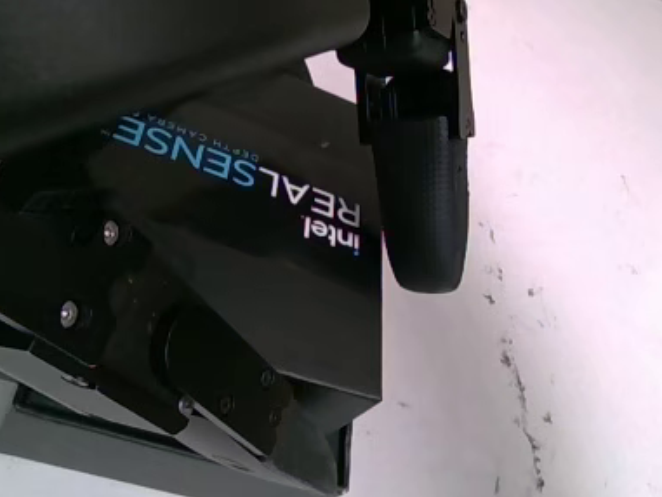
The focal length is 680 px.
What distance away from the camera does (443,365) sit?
0.25 metres

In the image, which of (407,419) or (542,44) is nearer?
(407,419)

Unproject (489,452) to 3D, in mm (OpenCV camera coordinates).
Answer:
(53, 68, 239)

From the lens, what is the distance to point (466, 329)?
0.856 feet

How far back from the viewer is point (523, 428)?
0.25 m

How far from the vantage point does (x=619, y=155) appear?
14.98 inches

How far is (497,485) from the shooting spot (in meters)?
0.23

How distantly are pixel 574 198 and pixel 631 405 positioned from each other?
0.333 ft

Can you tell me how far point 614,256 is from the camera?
0.33 metres

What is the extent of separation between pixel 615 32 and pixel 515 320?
0.945 ft

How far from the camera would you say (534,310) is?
0.28m

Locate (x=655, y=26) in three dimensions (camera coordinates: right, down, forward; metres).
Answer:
(0.247, -0.168, 0.509)

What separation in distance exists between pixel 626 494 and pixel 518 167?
0.14 meters

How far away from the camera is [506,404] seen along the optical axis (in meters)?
0.25
